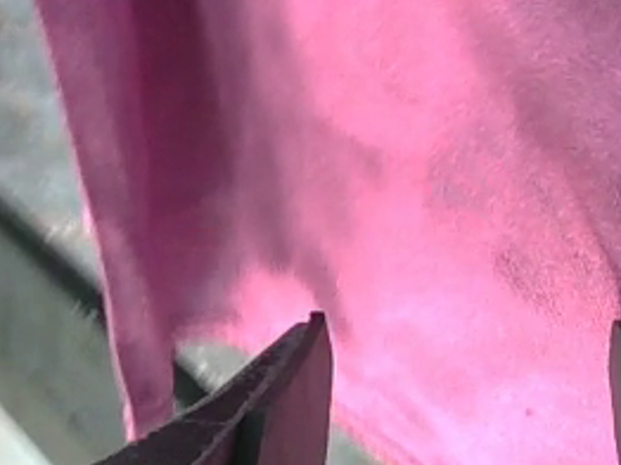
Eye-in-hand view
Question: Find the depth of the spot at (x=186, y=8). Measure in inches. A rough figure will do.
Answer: Maybe 8 inches.

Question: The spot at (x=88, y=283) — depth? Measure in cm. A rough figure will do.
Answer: It's 32 centimetres away.

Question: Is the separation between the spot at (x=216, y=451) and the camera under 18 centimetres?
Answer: yes

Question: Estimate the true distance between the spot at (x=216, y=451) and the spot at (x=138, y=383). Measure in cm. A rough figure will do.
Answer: Around 15 centimetres, point to point.

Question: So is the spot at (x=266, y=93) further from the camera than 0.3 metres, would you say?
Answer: no

